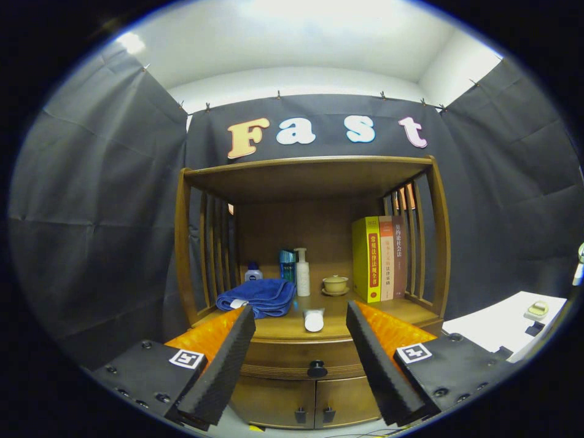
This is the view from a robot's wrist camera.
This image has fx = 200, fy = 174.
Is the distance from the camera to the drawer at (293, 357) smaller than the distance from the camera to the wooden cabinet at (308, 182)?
Yes.
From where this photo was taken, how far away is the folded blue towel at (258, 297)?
Roughly 47.2 centimeters.
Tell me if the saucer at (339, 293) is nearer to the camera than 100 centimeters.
Yes.
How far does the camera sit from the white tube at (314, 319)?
Roughly 35.8 centimeters from the viewpoint.
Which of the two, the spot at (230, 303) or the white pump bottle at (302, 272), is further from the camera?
The white pump bottle at (302, 272) is more distant.
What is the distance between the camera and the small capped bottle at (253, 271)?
I'd say 67.9 centimeters.
